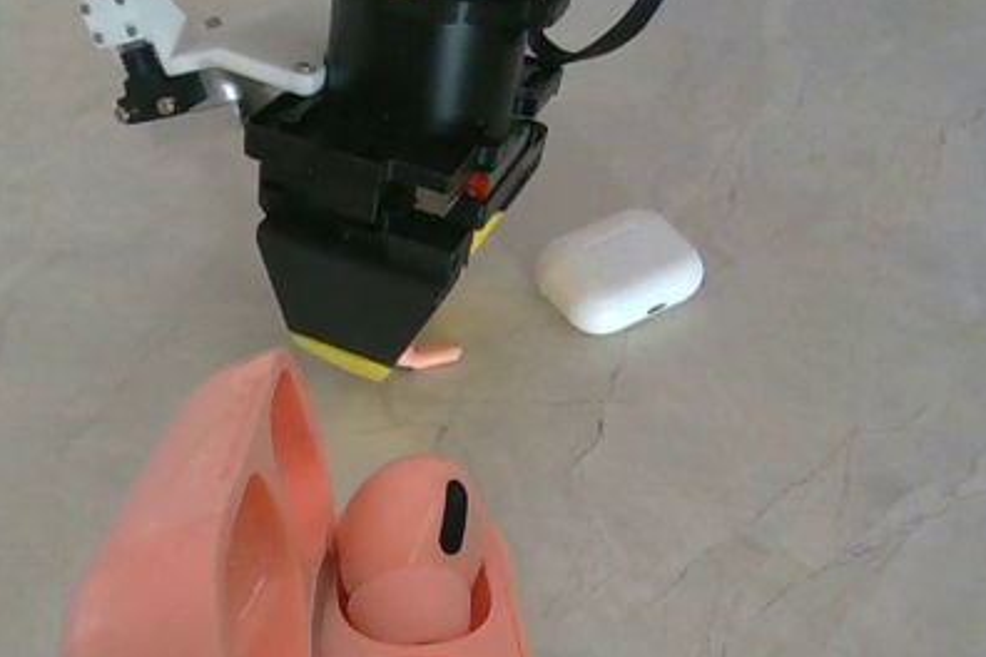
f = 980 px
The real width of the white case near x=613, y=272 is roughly 57 millimetres.
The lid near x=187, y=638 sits 59 millimetres from the camera.
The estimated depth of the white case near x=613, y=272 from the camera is 358 millimetres.
